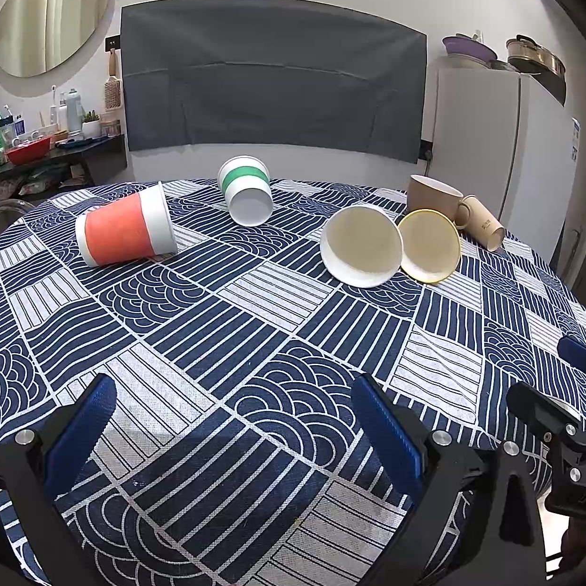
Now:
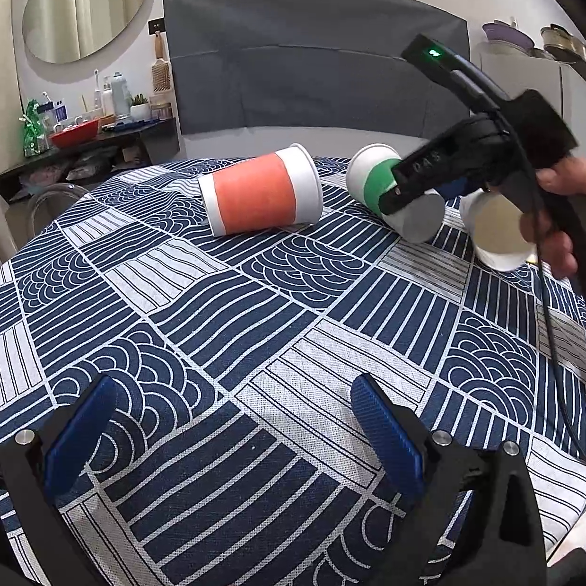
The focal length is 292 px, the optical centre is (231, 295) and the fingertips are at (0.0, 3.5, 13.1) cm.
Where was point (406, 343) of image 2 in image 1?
[203, 368]
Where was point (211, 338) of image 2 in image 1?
[55, 352]
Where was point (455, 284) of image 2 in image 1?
[297, 312]
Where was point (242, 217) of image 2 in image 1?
[106, 252]
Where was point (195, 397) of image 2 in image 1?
[34, 393]
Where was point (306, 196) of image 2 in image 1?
[158, 232]
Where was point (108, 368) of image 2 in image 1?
out of view
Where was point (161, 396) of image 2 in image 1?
[15, 390]
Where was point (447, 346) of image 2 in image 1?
[250, 375]
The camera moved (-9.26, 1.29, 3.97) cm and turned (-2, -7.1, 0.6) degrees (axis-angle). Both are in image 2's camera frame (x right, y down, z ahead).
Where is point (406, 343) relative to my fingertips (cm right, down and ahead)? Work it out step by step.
Match in image 1: (203, 368)
Lens distortion: too large to triangulate
Depth by eye ~ 14.1 cm
Right of the camera ~ 9.8 cm
Down from the camera ~ 2.7 cm
From the fingertips = (right, down, depth) - fingertips = (9.8, 2.7, 14.1) - (0.0, 3.5, 13.1) = (9.8, -0.8, 1.0) cm
Would closing now pinch that exact spot? no
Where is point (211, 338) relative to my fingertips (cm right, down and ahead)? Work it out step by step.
Match in image 1: (55, 352)
Lens distortion: too large to triangulate
Depth by eye ~ 15.7 cm
Right of the camera = (x - centre x) * depth / focal length = (211 - 231) * 15.7 / 292 = -1.1 cm
Down from the camera = (y - centre y) * depth / focal length = (338 - 295) * 15.7 / 292 = 2.3 cm
From the fingertips = (right, down, depth) - fingertips = (-1.1, 2.3, 15.7) - (0.0, 3.5, 13.1) = (-1.1, -1.2, 2.6) cm
Would closing now pinch that exact spot? no
